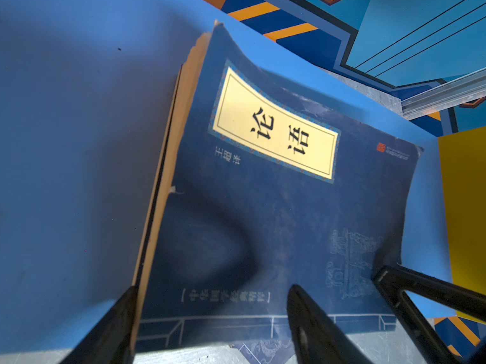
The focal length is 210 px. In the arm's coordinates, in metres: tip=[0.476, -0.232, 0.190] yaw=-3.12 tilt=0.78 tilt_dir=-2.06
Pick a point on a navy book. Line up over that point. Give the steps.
Navy book: at (281, 220)
Going straight down, the gripper lands at: (208, 295)
Error right in the picture ≈ 0.047 m
Error up in the picture ≈ 0.033 m
Picture right, in the arm's axes = (cos(yaw), sin(yaw)) = (cos(-3.12), sin(-3.12)) = (-1.000, -0.022)
Picture up, in the arm's axes = (-sin(yaw), cos(yaw)) = (0.022, -1.000)
Move = error right · picture right + error up · picture up = 0.047 · (-1.000, -0.022) + 0.033 · (0.022, -1.000) = (-0.046, -0.034) m
Target = tip + move = (0.476, -0.232) + (-0.046, -0.034) = (0.430, -0.266) m
Distance to move = √((-0.046)² + (-0.034)²) = 0.057 m
Lined up to begin with (within 0.02 m)? 0.057 ≥ 0.02, so no
